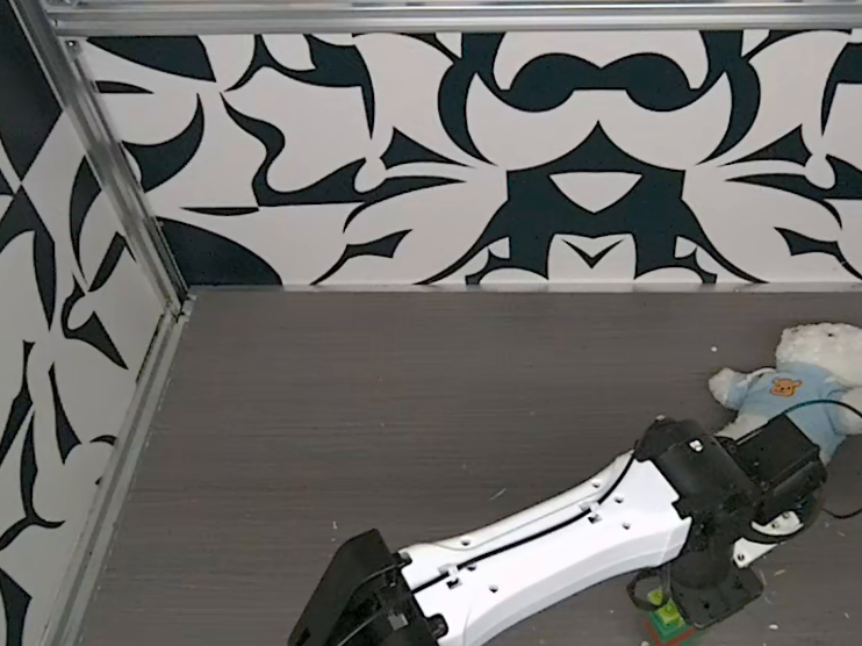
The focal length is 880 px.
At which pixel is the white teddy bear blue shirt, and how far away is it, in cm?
(818, 381), 101.4 cm
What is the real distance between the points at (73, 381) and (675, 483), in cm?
76.2
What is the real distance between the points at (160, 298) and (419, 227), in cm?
38.6
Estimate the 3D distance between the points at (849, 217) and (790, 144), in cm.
16.4
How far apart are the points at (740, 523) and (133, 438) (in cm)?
86.0
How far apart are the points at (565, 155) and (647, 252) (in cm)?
19.4
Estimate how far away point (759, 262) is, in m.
1.250
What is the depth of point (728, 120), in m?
1.084
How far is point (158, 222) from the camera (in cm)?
117.5
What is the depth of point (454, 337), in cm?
124.8
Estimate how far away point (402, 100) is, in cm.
104.9
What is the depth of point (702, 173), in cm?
113.5
